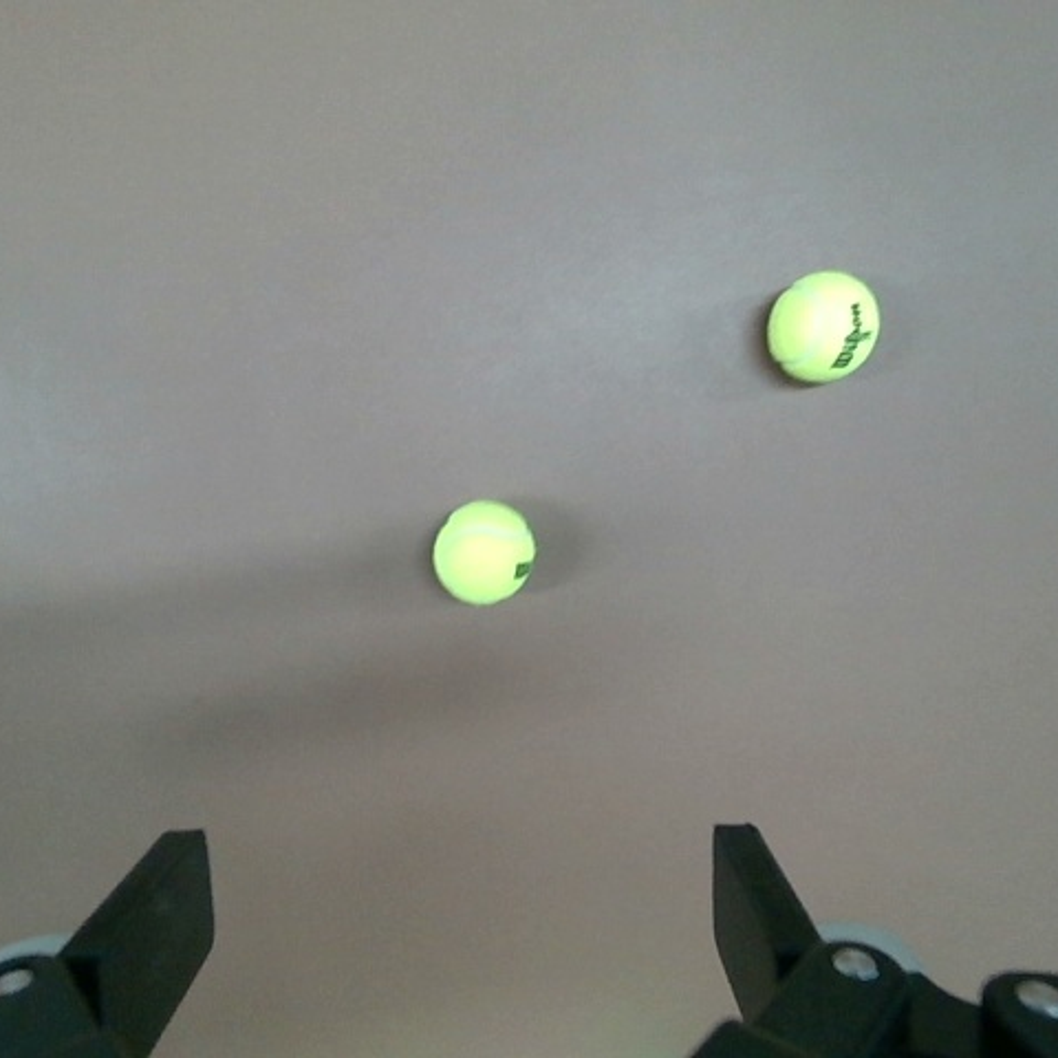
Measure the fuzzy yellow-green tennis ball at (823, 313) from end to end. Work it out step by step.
True size ≈ 6.9 cm
Endpoints: (823, 272), (823, 382)
Size in pixels = 382 - 272 = 110 px
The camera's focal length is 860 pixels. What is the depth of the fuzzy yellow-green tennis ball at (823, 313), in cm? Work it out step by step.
Distance = focal length × true size / size in pixels = 860 × 6.9 / 110 = 53.9 cm
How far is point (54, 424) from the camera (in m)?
0.60
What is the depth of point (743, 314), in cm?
58.5
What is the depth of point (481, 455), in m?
0.60
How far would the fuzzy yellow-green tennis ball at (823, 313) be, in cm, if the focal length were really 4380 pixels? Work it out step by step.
Distance = focal length × true size / size in pixels = 4380 × 6.9 / 110 = 274.7 cm
